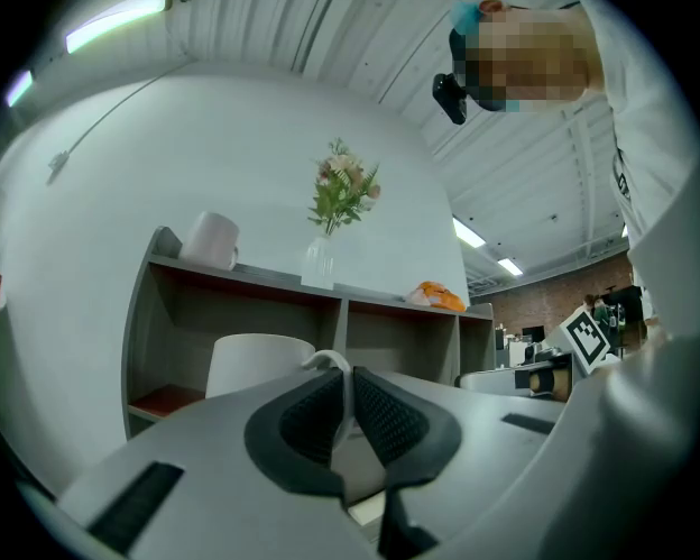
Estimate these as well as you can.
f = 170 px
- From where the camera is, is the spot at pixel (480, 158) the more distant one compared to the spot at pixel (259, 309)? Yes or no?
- Yes
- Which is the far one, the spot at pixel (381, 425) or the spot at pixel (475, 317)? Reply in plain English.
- The spot at pixel (475, 317) is the more distant one.
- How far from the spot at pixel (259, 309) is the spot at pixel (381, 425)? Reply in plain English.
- Estimated: 31.7 cm.
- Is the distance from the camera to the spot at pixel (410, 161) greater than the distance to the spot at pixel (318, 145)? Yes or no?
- Yes
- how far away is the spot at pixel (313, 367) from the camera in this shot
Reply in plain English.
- It's roughly 11.1 cm from the lens.
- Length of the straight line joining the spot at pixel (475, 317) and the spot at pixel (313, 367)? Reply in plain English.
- Straight line: 51.4 cm.
